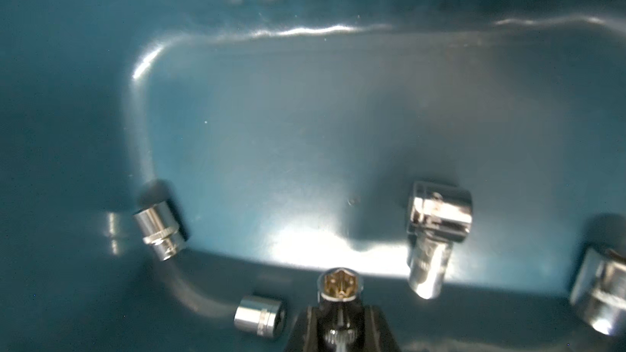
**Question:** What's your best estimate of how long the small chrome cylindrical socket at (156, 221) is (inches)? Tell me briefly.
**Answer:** Somewhere around 1.0 in.

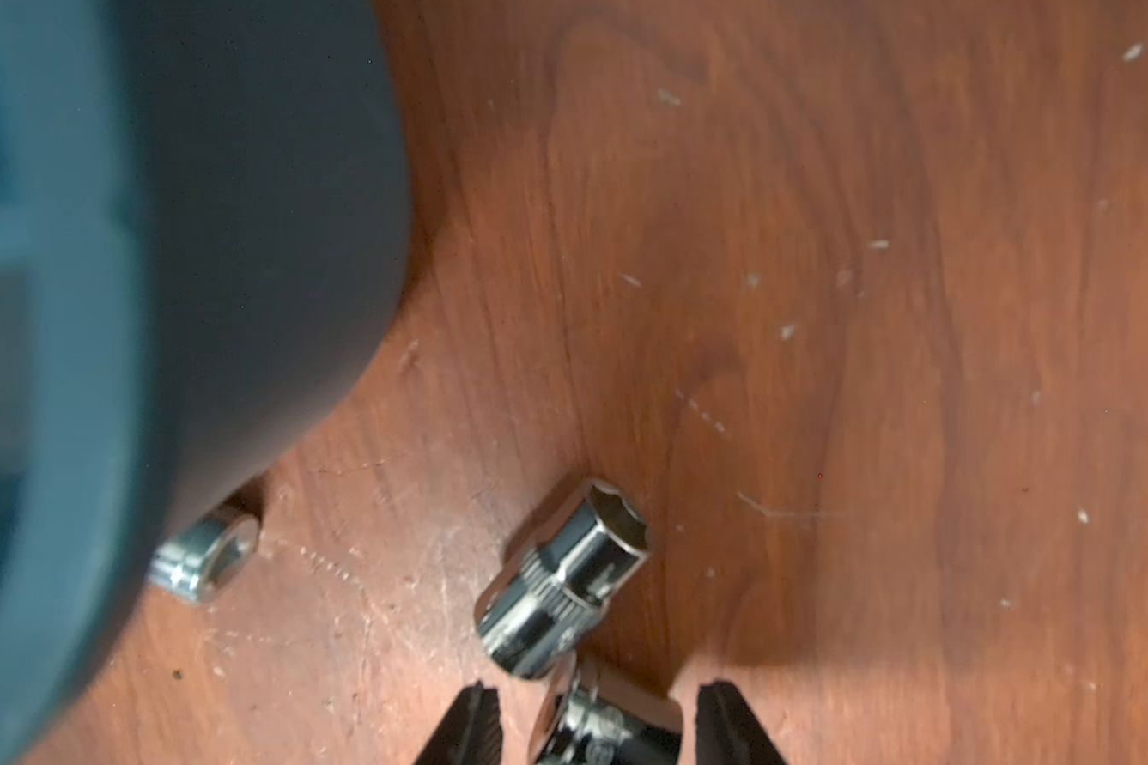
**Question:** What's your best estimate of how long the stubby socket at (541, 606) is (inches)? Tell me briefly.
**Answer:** Somewhere around 1.2 in.

